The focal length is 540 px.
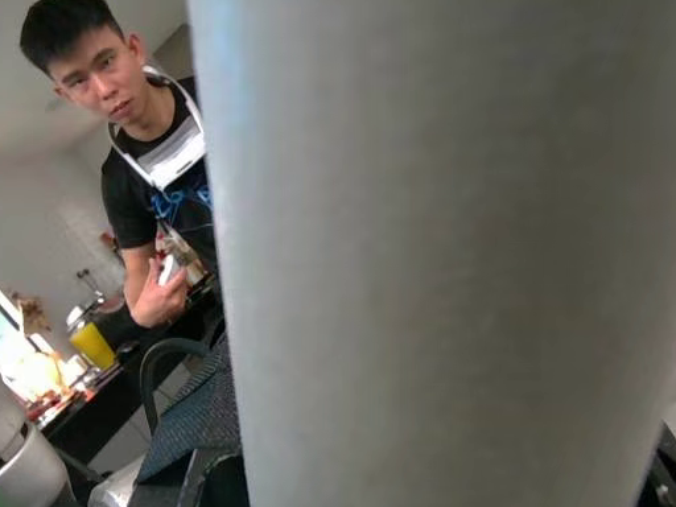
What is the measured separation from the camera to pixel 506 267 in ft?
0.141

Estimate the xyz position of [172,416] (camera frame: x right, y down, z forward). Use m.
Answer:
(-0.022, 0.022, 0.073)

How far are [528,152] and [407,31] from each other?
13 millimetres

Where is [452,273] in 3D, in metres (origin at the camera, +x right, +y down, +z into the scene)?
(0.009, 0.002, 0.044)

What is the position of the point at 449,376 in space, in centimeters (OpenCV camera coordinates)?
(1.0, 1.1, 4.8)

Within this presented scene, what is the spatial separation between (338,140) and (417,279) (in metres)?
0.013

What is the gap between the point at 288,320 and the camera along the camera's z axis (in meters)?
0.051

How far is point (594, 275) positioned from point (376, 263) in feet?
0.059

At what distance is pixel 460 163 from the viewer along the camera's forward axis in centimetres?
4.0

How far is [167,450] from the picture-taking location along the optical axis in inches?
2.66

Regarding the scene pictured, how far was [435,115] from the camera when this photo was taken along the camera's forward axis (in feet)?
0.129

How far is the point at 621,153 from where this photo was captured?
40 mm

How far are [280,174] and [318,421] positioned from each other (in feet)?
0.084

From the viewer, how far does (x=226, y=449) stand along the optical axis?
6.5 centimetres

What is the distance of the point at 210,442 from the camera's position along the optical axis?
6.6 cm

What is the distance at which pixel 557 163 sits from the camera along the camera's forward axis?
3.9 cm

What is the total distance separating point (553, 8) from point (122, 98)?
102.7 cm

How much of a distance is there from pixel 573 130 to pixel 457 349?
0.066 feet
